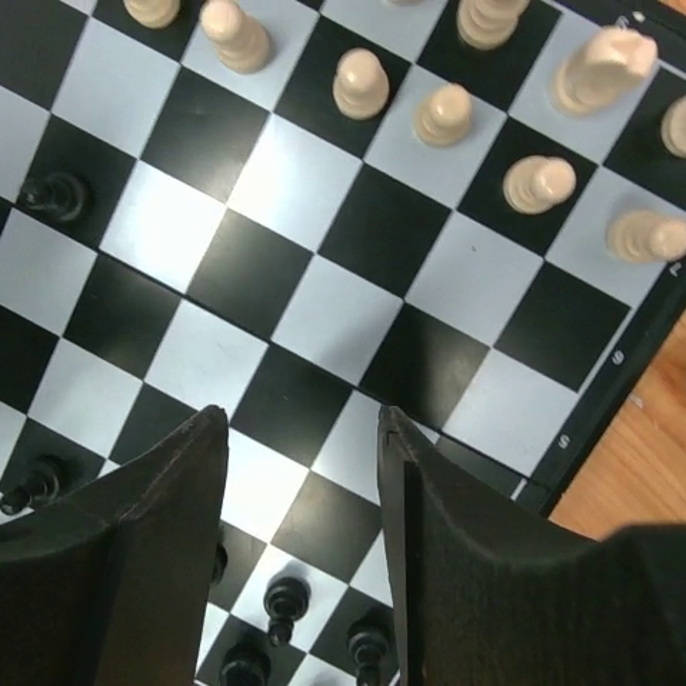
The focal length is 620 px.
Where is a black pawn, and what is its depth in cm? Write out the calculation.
Location: (287, 596)
Edges: (287, 578), (287, 643)
Span in pixels = 643 - 578 = 65 px
True span ≈ 2.1 cm
Distance = focal length · true span / span in pixels = 620 · 2.1 / 65 = 20.0 cm
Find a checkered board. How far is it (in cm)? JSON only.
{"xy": [299, 275], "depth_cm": 19.5}
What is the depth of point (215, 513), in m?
0.122
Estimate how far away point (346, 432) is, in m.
0.203
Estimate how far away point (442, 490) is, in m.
0.091
